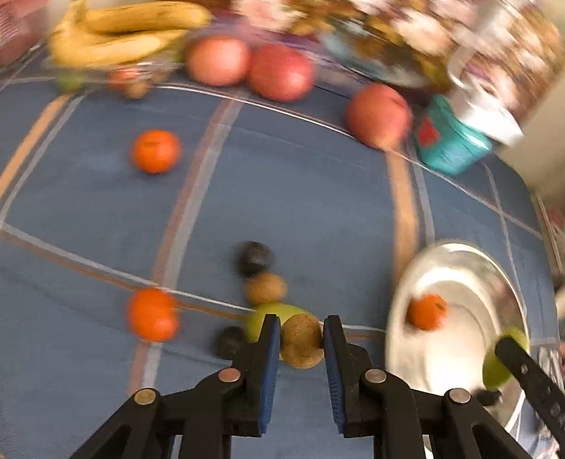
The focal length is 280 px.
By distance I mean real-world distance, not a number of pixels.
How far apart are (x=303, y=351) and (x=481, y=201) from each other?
0.387 meters

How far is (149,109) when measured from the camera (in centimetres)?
25.6

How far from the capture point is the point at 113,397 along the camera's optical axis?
141mm

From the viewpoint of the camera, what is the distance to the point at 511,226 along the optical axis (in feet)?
1.150

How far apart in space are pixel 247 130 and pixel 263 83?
65 mm

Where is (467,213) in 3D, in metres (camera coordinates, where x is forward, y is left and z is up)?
(0.313, -0.246, 0.025)

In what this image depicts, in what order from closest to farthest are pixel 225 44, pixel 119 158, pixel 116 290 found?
pixel 116 290
pixel 119 158
pixel 225 44

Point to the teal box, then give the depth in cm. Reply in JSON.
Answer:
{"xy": [450, 144], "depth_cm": 29.3}

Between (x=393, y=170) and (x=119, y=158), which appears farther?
(x=393, y=170)

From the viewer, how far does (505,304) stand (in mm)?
247

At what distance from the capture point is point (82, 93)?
0.243m

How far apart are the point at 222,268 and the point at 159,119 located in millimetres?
173

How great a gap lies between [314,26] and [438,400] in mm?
376

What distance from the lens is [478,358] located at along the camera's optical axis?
227 mm

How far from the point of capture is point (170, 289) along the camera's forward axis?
0.619 feet

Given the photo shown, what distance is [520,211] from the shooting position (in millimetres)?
387

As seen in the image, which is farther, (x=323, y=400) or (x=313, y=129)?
(x=313, y=129)

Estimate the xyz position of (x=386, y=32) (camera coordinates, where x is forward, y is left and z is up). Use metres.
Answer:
(0.269, -0.125, 0.252)
